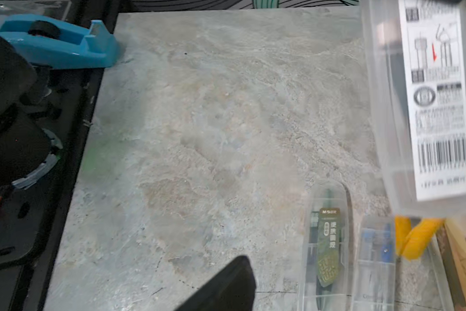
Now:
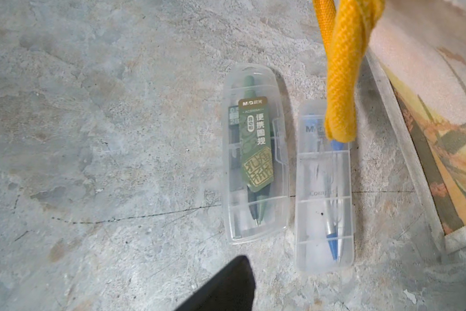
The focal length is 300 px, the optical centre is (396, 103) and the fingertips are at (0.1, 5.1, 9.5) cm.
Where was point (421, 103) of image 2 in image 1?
out of view
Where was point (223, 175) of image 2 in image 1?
[300, 268]
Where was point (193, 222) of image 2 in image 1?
[273, 303]
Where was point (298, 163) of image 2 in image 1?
[355, 268]
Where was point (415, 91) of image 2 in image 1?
[463, 234]
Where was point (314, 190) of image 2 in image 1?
[365, 294]
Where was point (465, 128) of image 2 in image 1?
out of view
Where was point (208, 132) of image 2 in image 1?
[292, 229]
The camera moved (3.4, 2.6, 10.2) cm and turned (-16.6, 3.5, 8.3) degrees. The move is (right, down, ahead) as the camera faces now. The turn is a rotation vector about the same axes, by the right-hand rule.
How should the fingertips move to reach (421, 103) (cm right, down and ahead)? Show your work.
Same point in image 1: out of view, so can't triangulate
Estimated depth ≈ 15.9 cm
Right of the camera = (x - centre x) × depth / focal length = (421 - 396) × 15.9 / 300 = 1.3 cm
Down from the camera = (y - centre y) × depth / focal length = (103 - 103) × 15.9 / 300 = 0.0 cm
From the fingertips = (right, down, depth) - fingertips = (1.3, 0.0, 15.9) - (0.1, 5.1, 9.5) = (1.2, -5.1, 6.4) cm
Would the fingertips close on that exact spot? no
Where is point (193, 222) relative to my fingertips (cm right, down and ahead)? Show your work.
Same point in image 1: (273, 303)
Lens distortion: small
Corrected for the turn = (273, 303) rotated by (16.6, -3.5, -8.3) degrees = (291, 213)
Parallax in x = 291 - 193 = 98 px
Pixels from centre = 291 - 396 = -105 px
Depth = (focal length × move right - pixels from centre × move ahead) / parallax = (300 × 3.4 - (-105) × 10.2) / 98 = (1020 - (-1071)) / 98 = 2091 / 98 = 21.3 cm
Right of the camera ≈ -14.5 cm
Down from the camera ≈ 7.9 cm
From the fingertips = (right, down, depth) - fingertips = (-14.5, 7.9, 21.3) - (0.1, 5.1, 9.5) = (-14.6, 2.8, 11.8) cm
Would the fingertips close on that exact spot? no
